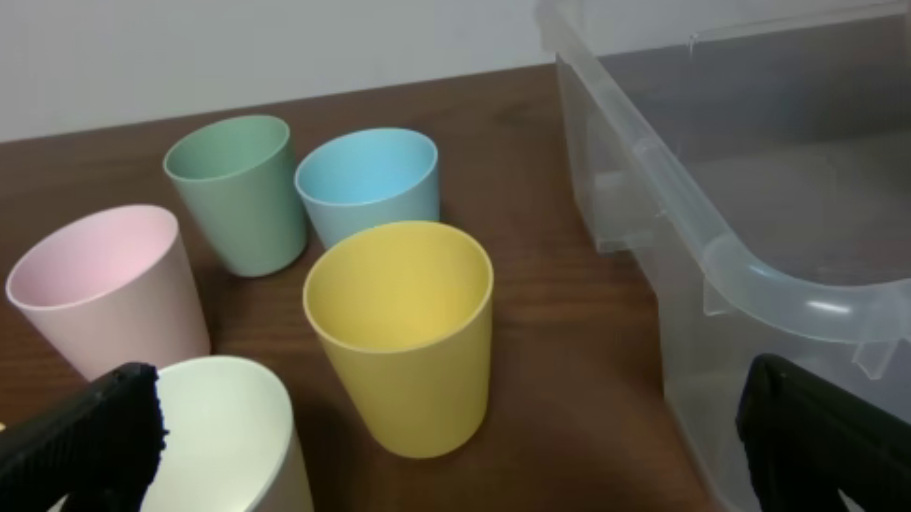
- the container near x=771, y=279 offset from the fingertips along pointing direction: 56mm
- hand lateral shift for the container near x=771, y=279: right 86mm
